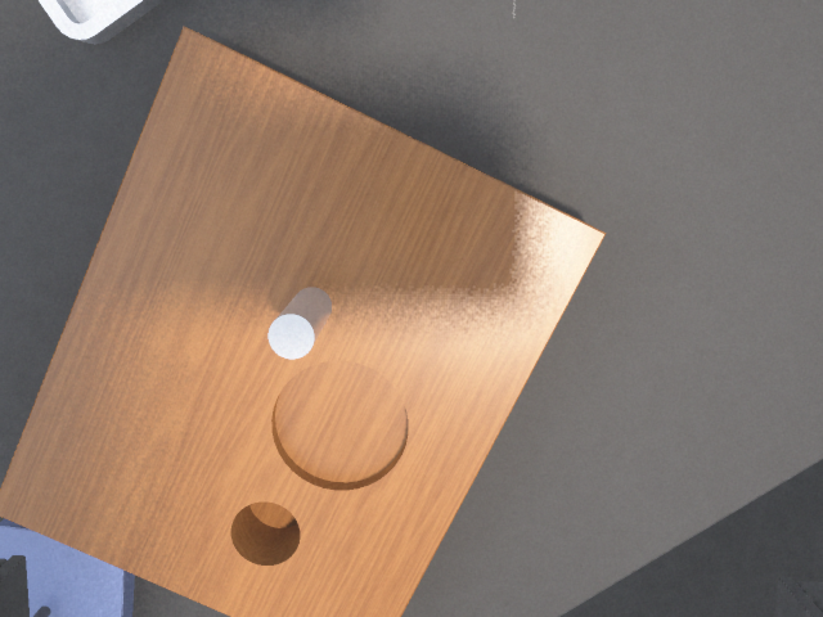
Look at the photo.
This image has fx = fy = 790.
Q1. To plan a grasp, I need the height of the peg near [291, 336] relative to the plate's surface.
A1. ~4.4 centimeters.

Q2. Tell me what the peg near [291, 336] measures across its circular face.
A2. ~1.4 centimeters.

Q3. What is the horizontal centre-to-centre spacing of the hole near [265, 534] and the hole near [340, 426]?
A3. ~5.1 centimeters.

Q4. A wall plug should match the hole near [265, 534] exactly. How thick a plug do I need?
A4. ~2.6 centimeters.

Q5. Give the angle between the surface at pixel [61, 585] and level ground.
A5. ~0°.

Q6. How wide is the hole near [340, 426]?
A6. ~4.9 centimeters.

